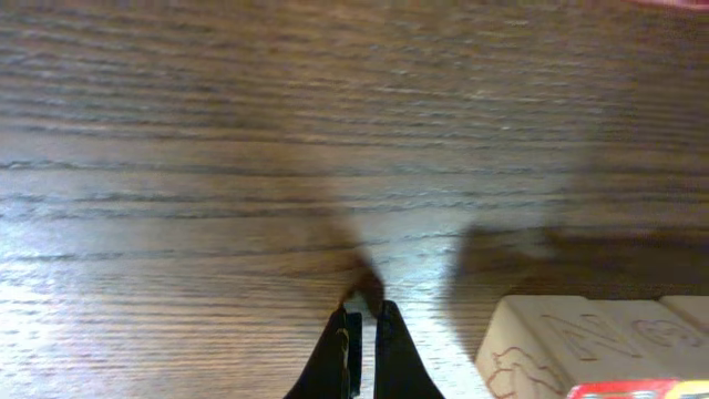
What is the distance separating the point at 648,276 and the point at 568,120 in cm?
6.6

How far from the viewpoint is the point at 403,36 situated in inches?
2.81

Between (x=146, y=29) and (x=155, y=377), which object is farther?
(x=155, y=377)

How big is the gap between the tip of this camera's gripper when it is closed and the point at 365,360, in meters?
0.019

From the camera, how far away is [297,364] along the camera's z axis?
0.102 m

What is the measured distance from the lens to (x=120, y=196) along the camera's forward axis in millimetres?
74

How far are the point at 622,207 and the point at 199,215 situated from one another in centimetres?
11.0

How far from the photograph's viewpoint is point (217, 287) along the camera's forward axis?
87 mm

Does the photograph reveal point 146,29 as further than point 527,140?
No

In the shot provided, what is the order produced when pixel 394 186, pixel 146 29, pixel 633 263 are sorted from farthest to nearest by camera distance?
pixel 633 263, pixel 394 186, pixel 146 29

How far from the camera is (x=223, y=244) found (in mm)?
83

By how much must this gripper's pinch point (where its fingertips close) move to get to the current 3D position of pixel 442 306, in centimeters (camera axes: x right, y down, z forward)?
(2.6, -0.3, 0.7)

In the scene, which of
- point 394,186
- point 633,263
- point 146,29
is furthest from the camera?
point 633,263

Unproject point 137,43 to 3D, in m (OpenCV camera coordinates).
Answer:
(-0.039, -0.028, 0.064)

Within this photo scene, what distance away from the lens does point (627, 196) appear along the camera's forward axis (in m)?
0.098

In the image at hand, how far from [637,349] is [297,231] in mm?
96

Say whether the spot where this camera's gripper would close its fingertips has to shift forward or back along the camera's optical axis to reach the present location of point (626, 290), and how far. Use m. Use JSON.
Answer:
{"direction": "forward", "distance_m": 0.018}

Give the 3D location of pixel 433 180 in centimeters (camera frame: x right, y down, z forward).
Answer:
(1.9, -0.5, 8.6)

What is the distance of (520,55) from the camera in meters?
0.077

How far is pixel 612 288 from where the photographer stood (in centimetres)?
11.2

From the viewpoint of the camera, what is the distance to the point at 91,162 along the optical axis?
0.231ft

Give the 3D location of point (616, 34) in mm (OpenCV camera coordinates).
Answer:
(58, -37, 79)

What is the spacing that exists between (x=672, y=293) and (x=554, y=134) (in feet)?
0.265

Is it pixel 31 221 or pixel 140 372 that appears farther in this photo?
pixel 140 372

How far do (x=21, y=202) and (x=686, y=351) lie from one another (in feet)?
0.541

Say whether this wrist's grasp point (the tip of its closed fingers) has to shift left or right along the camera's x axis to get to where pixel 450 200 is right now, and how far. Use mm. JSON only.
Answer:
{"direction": "right", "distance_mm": 24}

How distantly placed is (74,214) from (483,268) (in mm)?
98
